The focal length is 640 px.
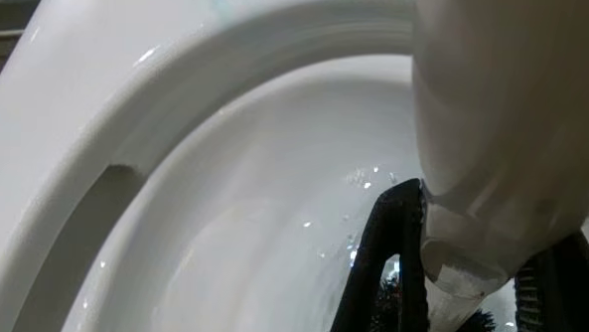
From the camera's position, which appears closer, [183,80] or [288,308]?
[183,80]

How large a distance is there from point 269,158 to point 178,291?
95 mm

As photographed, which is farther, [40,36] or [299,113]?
[299,113]

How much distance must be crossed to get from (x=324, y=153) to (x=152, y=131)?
0.104 metres

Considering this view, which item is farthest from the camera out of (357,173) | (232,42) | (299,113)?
(357,173)

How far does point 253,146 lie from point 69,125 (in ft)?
0.345

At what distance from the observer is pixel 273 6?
0.947 ft

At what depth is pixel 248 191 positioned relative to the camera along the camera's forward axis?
15.28 inches

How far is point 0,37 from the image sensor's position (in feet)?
1.520

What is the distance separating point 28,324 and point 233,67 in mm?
153

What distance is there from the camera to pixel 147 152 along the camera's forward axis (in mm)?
336

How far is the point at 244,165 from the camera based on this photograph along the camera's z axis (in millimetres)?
378

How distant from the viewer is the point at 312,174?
1.291 ft

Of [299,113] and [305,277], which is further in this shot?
[305,277]

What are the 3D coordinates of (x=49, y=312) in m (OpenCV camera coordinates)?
(-0.116, 0.071, 0.324)

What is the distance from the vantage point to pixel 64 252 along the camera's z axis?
31.9cm

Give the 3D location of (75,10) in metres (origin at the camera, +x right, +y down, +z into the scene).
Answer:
(-0.092, -0.066, 0.305)

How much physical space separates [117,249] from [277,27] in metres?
0.144

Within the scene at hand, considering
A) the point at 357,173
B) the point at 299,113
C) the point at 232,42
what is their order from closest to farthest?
the point at 232,42 → the point at 299,113 → the point at 357,173

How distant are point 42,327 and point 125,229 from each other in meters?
0.062

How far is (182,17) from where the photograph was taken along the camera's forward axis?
29.3 centimetres

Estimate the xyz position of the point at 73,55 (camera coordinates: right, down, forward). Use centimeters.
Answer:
(-9.3, -4.7, 30.1)

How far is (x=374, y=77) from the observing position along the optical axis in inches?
13.22
